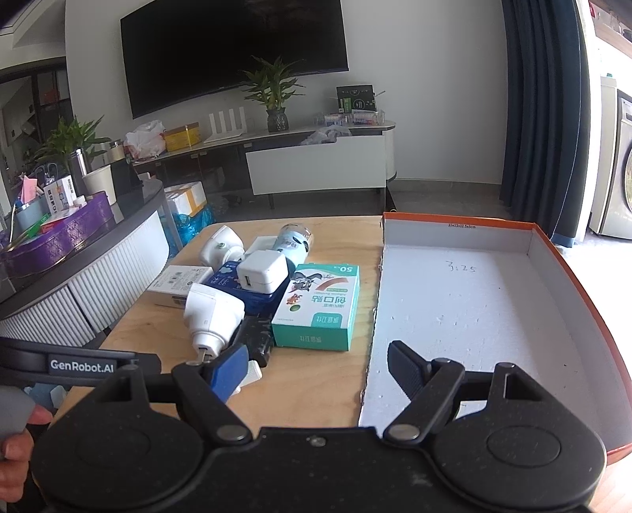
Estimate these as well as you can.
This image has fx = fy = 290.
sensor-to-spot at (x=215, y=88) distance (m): 1.32
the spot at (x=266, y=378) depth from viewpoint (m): 0.24
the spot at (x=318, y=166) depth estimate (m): 1.17
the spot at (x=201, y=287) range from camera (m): 0.26
